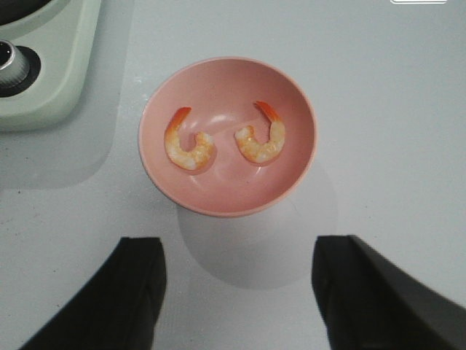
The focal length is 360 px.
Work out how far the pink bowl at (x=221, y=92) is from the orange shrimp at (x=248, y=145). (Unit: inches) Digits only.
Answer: 2.1
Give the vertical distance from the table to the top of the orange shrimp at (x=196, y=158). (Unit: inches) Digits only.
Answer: 1.1
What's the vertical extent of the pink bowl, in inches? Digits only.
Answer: 2.3
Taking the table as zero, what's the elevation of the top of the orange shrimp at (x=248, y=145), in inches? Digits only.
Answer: 0.9
